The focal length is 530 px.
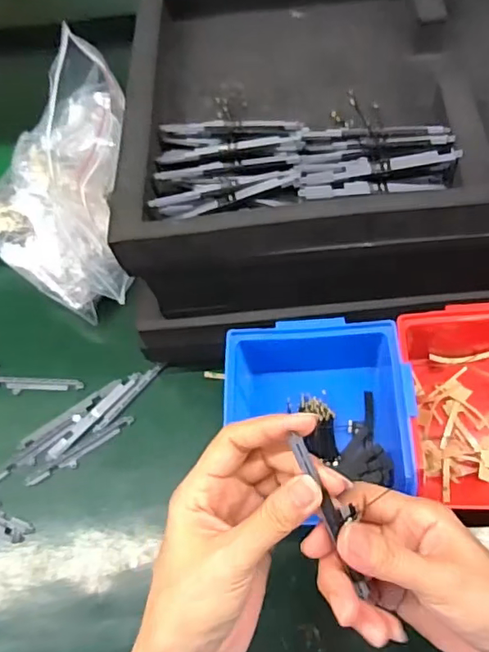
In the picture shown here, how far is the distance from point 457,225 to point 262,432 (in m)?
0.169

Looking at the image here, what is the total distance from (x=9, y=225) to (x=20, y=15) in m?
1.161

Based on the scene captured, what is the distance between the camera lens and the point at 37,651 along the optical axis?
1.139 ft

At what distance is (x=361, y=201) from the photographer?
1.034ft

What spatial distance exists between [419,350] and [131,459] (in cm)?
24.6

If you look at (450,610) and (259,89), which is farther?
(259,89)

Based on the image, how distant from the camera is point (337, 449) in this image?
0.382 meters

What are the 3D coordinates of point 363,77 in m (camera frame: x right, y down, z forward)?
(0.088, -0.179, 0.404)

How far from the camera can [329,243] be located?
1.049ft

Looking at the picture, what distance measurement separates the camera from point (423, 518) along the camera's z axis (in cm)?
25.7

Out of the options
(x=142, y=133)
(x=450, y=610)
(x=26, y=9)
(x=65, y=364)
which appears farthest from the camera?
(x=26, y=9)

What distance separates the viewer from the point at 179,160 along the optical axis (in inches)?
14.44

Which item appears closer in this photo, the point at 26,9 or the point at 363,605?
the point at 363,605

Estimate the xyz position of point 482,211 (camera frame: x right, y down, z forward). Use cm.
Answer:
(13.5, -6.4, 30.0)

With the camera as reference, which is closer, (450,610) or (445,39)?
(450,610)

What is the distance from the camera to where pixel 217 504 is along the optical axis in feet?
0.846

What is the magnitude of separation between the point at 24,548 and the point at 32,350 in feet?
0.589

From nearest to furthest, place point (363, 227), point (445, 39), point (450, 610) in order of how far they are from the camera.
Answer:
point (450, 610)
point (363, 227)
point (445, 39)

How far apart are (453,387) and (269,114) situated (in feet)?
0.795

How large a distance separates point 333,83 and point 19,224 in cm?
27.8

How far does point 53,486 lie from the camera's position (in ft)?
1.347

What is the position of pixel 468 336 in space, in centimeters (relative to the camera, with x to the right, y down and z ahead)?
(18.0, 0.9, 41.1)

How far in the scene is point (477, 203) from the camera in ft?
0.977
